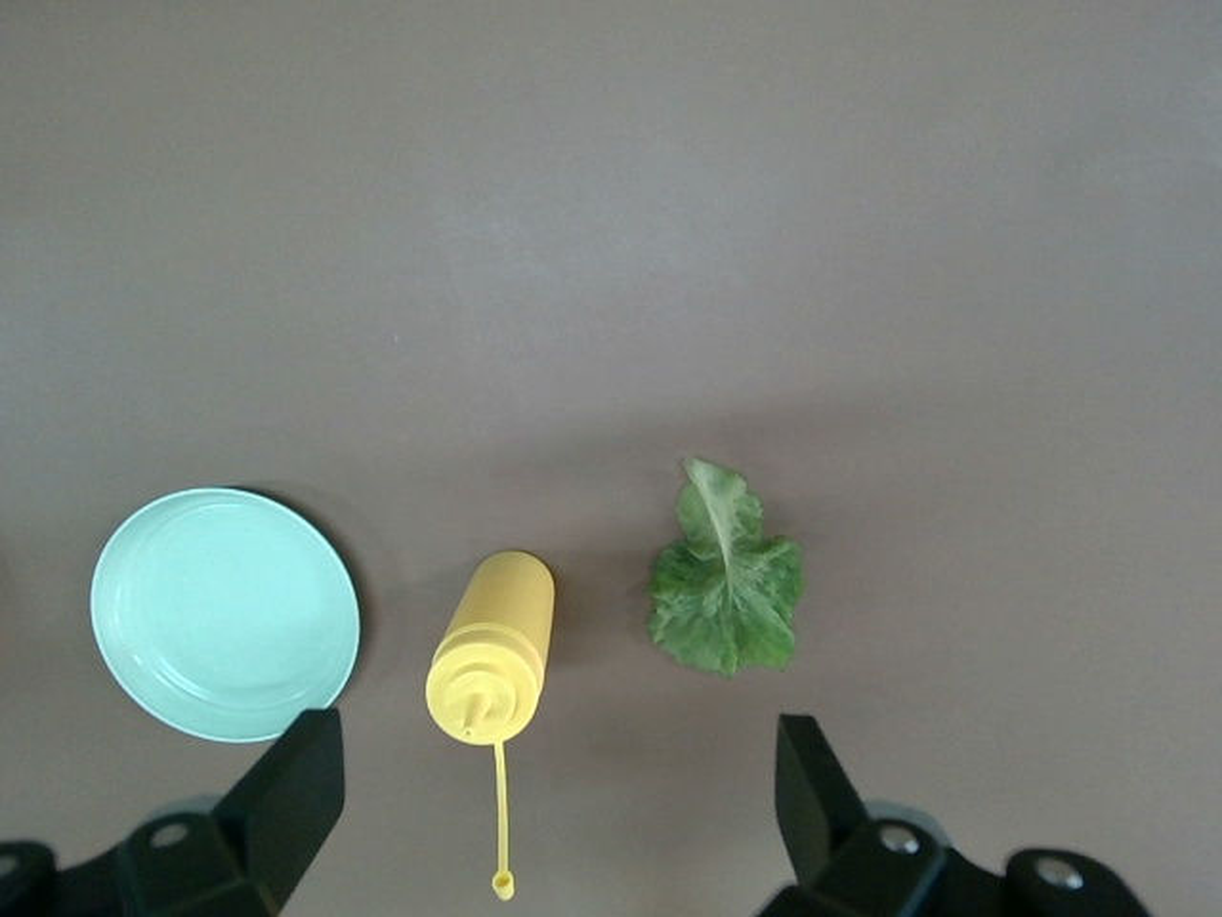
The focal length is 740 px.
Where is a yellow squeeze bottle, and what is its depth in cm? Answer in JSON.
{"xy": [489, 660], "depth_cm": 39.6}
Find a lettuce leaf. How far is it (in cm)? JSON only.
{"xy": [728, 583], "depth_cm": 54.2}
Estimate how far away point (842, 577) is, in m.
0.560
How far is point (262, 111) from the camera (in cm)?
49.9
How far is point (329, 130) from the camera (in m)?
0.501
